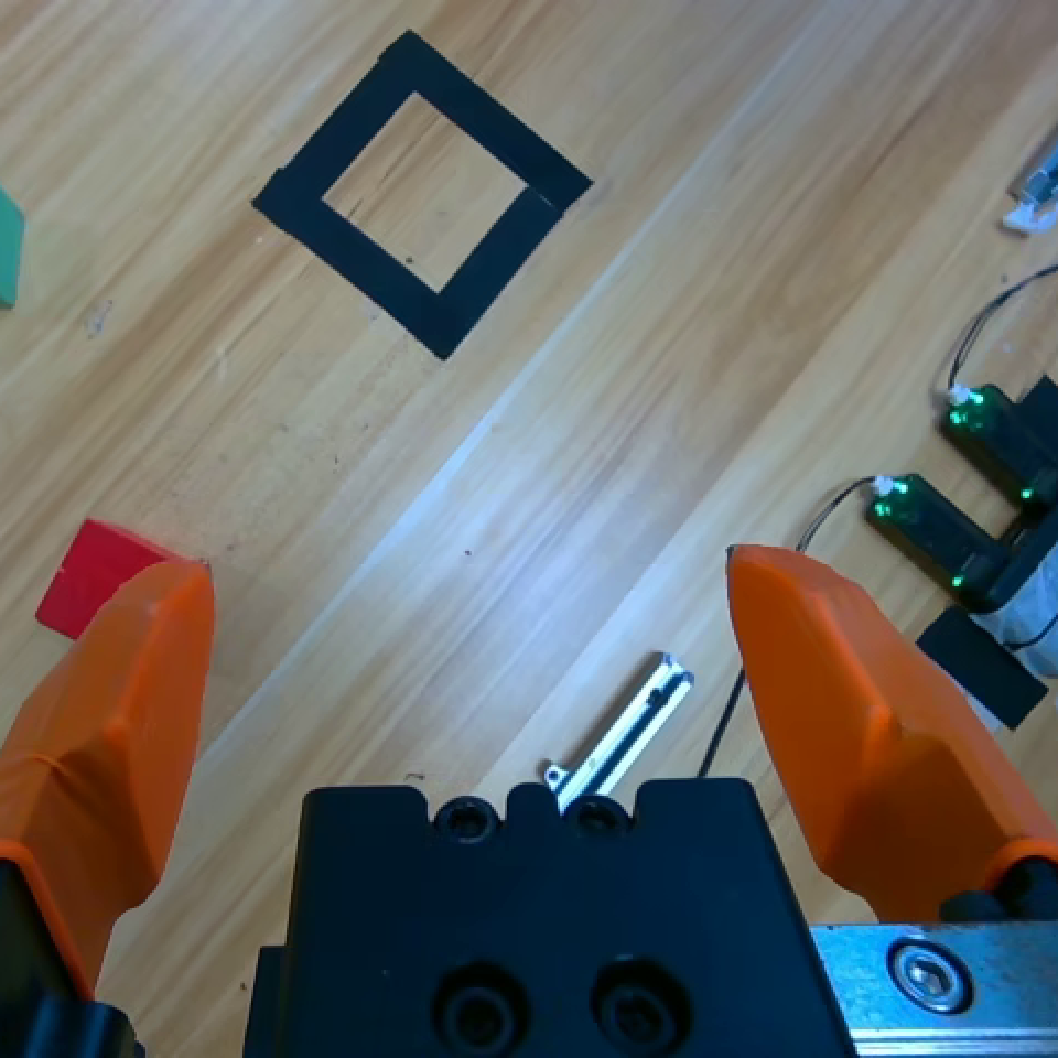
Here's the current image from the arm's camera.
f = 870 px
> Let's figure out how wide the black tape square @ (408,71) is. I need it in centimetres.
The black tape square @ (408,71) is roughly 10.1 centimetres across.
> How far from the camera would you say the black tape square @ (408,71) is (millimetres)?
The distance from the camera to the black tape square @ (408,71) is 364 millimetres.
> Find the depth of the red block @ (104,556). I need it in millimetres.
The red block @ (104,556) has a depth from the camera of 303 millimetres.
